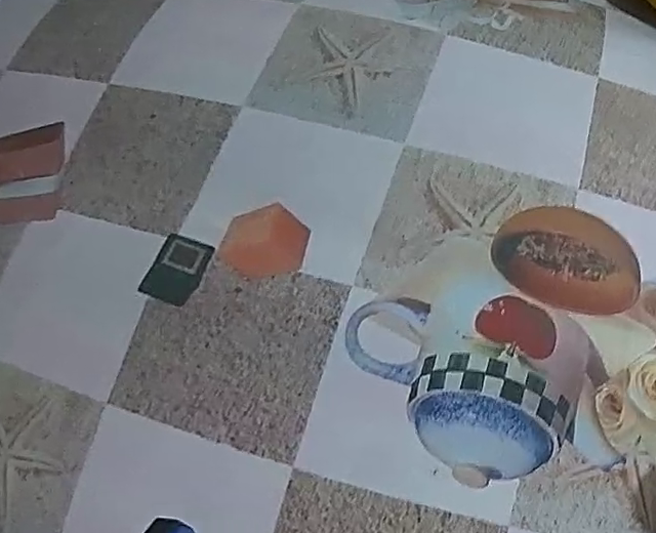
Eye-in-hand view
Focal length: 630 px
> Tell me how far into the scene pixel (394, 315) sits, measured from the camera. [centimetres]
20.4 centimetres
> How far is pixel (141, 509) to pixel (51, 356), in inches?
2.6 inches
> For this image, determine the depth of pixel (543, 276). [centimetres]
20.5 centimetres
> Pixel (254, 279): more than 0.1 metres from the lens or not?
yes
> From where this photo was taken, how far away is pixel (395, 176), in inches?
9.0 inches
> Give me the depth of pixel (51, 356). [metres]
0.208 metres
